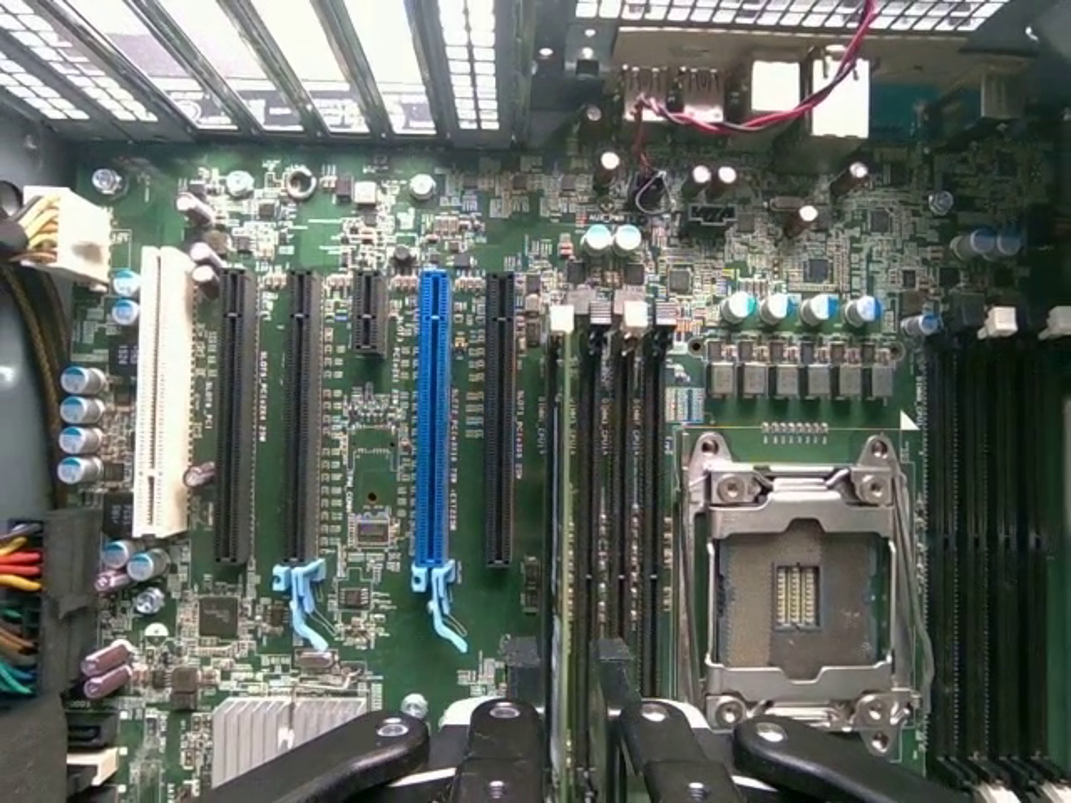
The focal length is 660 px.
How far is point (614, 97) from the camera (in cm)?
21.2
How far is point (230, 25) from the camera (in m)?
0.152
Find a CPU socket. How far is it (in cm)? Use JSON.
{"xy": [800, 577], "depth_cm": 21.1}
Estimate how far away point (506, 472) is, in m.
0.208
